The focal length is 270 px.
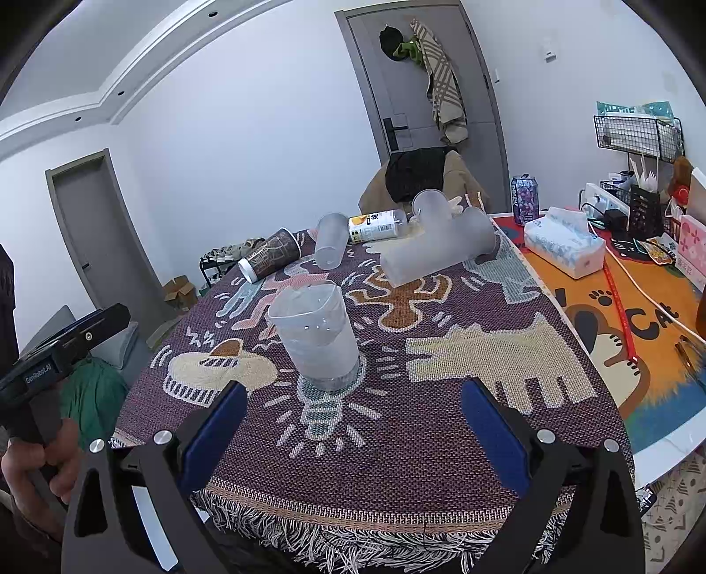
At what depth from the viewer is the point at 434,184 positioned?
98.1cm

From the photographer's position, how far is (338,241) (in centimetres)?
56.0

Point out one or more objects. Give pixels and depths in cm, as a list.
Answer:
- frosted cup [435, 258]: 40.0 cm
- woven patterned cloth [441, 442]: 19.8 cm

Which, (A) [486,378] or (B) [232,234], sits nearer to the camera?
(A) [486,378]

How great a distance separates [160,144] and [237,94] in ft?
2.910

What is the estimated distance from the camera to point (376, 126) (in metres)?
1.538

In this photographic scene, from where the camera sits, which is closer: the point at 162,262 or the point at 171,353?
the point at 171,353

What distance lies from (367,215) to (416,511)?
1.883 feet

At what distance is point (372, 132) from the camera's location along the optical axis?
1573 millimetres

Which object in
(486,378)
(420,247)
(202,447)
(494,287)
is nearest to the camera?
(202,447)

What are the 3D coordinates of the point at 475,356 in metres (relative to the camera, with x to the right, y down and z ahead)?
(0.129, 0.057, 0.262)

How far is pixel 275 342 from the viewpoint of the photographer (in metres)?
0.382

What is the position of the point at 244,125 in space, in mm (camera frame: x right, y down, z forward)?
(-809, -1324, 1590)

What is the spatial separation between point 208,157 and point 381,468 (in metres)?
2.347

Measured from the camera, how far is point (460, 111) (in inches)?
49.75

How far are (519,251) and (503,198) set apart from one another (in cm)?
160.2

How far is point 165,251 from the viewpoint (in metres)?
2.272

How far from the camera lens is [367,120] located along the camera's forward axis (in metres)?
1.531
